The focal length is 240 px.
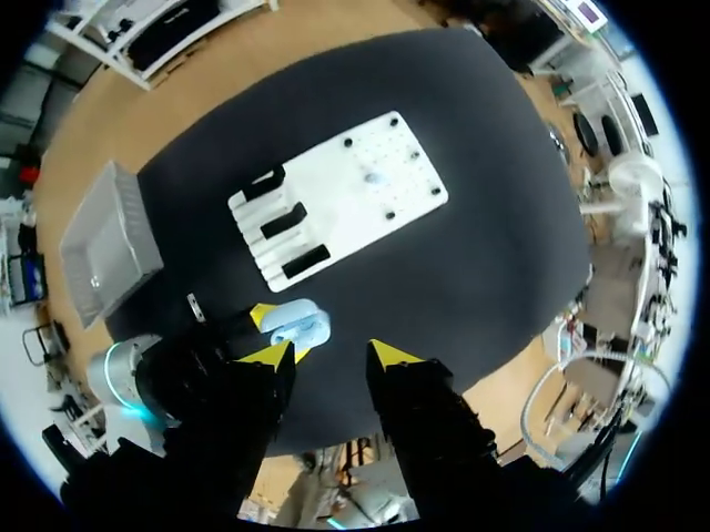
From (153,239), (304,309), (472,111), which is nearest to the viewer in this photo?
(304,309)

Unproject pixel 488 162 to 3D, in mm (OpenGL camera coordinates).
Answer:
(254, 165, -318)

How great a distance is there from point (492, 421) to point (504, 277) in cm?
99.1

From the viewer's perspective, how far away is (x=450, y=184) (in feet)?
1.058

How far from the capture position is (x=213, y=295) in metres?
0.338

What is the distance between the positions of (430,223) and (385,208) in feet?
0.240

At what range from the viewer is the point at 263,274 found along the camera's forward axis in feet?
1.080

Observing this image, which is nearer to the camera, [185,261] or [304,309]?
[304,309]

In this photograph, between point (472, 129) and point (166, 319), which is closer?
point (472, 129)

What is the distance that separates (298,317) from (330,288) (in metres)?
0.168

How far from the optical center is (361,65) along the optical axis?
304mm

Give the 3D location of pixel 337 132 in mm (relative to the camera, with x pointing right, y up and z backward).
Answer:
(-3, 189, -316)

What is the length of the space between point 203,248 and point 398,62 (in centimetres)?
46.8

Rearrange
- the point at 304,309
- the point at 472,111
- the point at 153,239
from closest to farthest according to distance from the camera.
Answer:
the point at 304,309
the point at 472,111
the point at 153,239

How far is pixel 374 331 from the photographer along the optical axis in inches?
13.45

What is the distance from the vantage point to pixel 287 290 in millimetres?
336

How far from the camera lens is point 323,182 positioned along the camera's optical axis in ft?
1.044

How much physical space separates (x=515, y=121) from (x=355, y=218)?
0.396 meters

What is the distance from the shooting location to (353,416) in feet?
1.163

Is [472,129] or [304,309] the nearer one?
[304,309]

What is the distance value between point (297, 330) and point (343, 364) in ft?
0.670

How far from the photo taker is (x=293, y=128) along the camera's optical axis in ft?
1.037

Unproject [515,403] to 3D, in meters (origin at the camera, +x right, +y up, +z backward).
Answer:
(0.878, -0.729, -0.752)
